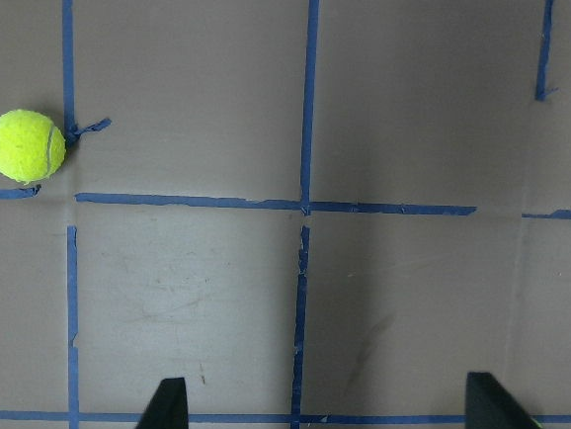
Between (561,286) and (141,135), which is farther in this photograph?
(561,286)

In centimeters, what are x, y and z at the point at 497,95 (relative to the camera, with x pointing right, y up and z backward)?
(22.2, 12.5, -47.8)

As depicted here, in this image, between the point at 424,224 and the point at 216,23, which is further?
the point at 424,224

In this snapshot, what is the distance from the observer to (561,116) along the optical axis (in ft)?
1.588

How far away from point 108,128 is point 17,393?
0.986 feet

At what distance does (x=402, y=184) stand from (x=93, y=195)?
0.321 m

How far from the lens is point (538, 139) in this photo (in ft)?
1.593

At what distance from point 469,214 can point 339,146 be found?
15.9 cm

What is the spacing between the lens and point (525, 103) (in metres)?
0.480

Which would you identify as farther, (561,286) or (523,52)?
(561,286)

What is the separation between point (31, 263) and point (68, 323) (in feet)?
0.242

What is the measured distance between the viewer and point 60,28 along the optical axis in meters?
0.448

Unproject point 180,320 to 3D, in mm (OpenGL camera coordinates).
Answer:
(-112, -114, -488)

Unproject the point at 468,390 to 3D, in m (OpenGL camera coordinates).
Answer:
(0.058, -0.056, -0.143)

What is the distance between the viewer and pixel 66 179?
46.5 centimetres

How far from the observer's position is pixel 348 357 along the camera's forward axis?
19.77 inches

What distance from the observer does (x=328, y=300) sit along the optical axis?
49.4 centimetres

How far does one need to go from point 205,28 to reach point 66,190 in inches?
8.48

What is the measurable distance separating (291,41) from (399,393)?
398 millimetres

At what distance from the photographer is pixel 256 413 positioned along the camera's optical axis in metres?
0.504

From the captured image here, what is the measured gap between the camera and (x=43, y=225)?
0.469 m
